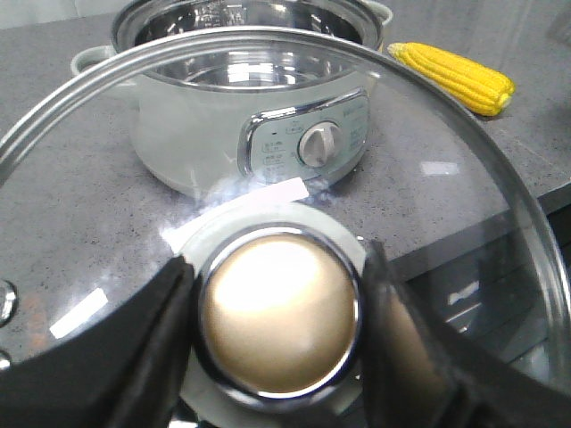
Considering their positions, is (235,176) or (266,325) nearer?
(266,325)

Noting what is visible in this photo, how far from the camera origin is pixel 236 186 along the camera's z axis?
1.207 feet

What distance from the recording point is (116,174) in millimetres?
449

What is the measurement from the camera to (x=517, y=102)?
1.866ft

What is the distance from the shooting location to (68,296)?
339 mm

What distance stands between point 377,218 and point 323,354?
0.32 meters

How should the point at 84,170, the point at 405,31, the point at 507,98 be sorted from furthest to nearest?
1. the point at 405,31
2. the point at 507,98
3. the point at 84,170

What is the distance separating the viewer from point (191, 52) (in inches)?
8.13

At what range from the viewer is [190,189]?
38.4 centimetres

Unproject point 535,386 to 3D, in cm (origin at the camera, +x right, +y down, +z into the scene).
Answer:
(3.9, 3.0, 6.9)

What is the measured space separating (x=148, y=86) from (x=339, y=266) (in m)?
0.27

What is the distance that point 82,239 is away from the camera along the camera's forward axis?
382 millimetres

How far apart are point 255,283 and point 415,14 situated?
2.644ft

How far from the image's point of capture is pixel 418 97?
0.21m

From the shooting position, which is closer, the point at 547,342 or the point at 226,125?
the point at 547,342

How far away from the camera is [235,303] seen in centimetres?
10.6

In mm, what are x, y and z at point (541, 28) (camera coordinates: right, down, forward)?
(433, -281, 749)

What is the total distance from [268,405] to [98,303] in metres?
0.28

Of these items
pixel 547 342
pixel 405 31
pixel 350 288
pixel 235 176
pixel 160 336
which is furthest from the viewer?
pixel 405 31

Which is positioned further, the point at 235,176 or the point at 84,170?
the point at 84,170

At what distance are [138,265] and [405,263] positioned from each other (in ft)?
0.74

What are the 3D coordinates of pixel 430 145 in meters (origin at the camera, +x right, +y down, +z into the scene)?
(0.163, -0.055, 0.497)

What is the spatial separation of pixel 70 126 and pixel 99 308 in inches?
10.58
